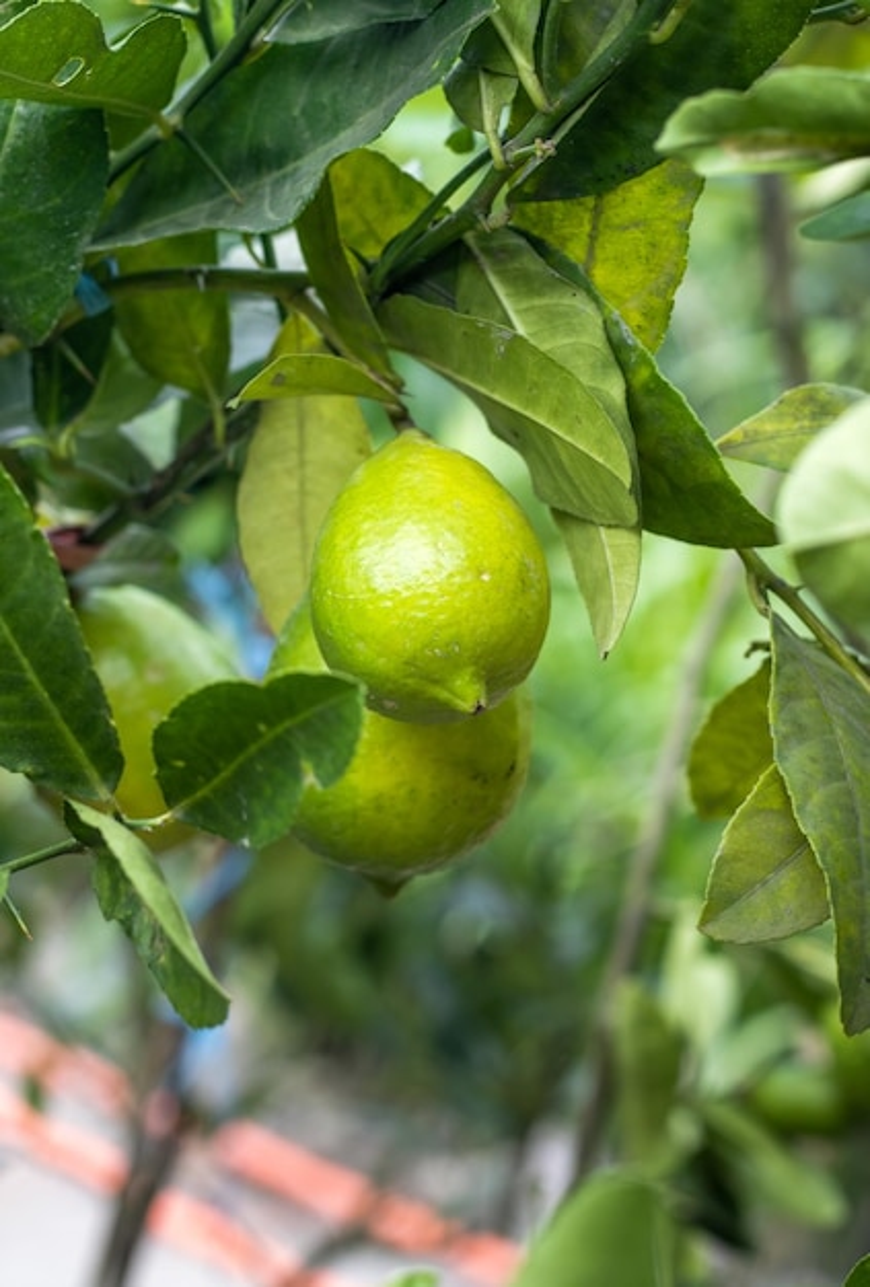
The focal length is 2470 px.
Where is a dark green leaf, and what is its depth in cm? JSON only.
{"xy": [525, 406], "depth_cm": 64.0}
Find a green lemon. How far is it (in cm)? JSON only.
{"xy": [428, 582], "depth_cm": 62.9}
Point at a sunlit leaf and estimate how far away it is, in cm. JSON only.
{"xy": [149, 915], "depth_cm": 59.8}
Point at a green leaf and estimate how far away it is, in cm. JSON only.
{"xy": [295, 486], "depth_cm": 77.5}
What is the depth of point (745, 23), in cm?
60.6
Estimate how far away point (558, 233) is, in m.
0.674
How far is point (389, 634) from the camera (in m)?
0.631
